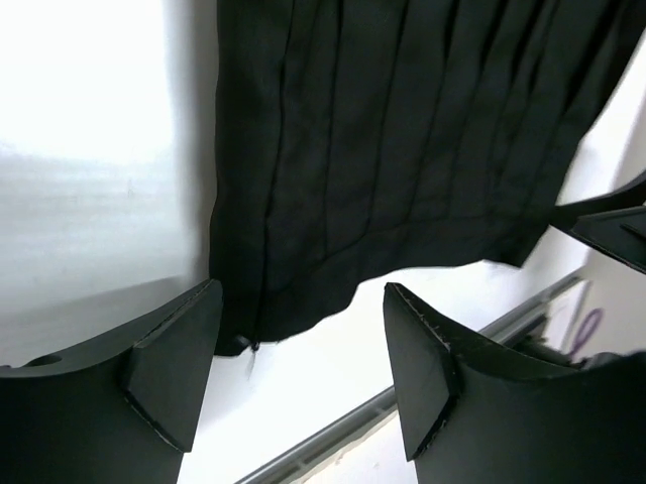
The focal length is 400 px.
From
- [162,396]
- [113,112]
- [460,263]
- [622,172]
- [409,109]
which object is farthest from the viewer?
[622,172]

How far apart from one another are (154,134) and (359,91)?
9.1cm

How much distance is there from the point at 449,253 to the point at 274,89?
204 millimetres

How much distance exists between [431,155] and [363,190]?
58 mm

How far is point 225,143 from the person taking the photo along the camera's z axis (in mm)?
147

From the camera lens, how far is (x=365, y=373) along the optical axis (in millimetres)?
290

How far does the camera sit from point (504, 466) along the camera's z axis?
0.06 metres

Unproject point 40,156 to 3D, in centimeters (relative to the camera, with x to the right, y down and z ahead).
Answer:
(-8.2, -2.6, 11.6)

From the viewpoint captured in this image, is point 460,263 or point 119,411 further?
point 460,263

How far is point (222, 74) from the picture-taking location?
139 millimetres

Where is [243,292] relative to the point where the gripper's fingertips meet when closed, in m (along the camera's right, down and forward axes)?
(-0.027, 0.005, 0.026)

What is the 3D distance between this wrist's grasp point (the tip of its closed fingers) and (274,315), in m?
0.05

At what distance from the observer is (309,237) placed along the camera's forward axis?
191 millimetres

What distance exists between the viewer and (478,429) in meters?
0.06

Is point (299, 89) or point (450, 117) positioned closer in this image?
point (299, 89)

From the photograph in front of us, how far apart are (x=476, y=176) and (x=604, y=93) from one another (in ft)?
0.68

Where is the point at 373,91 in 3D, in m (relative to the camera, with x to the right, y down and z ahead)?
(0.026, -0.071, 0.183)

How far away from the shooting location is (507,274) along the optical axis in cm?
43.0

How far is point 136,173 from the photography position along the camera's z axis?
13.7 cm

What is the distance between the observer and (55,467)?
61 millimetres

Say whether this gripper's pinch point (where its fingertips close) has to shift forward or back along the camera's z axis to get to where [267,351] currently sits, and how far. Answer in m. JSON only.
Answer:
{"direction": "forward", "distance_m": 0.062}

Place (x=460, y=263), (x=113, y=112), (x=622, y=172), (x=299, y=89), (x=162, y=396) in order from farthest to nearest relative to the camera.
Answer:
(x=622, y=172)
(x=460, y=263)
(x=299, y=89)
(x=113, y=112)
(x=162, y=396)

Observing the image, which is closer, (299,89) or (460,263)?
(299,89)

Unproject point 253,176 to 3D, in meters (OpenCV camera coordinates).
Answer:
(-0.025, -0.026, 0.154)

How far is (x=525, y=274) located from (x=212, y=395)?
0.42m

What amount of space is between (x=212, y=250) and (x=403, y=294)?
0.271 ft

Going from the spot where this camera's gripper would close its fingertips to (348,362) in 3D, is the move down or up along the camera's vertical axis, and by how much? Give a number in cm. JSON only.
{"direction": "down", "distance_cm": 6.4}
